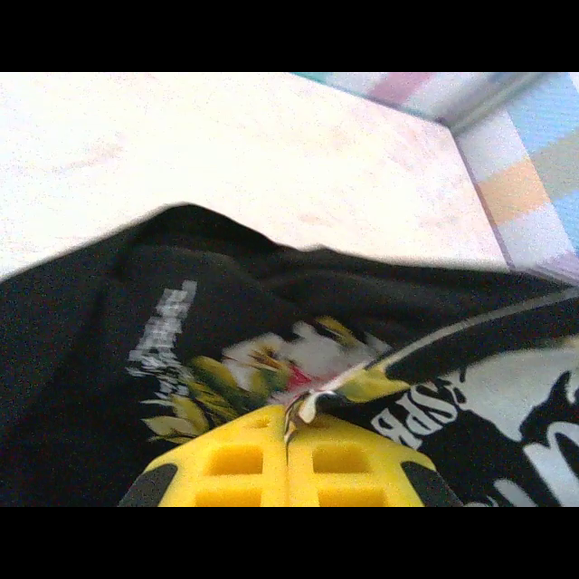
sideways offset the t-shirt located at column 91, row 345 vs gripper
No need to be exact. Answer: 9 cm to the left, roughly.
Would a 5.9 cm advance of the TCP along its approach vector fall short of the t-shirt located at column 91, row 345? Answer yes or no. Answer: yes
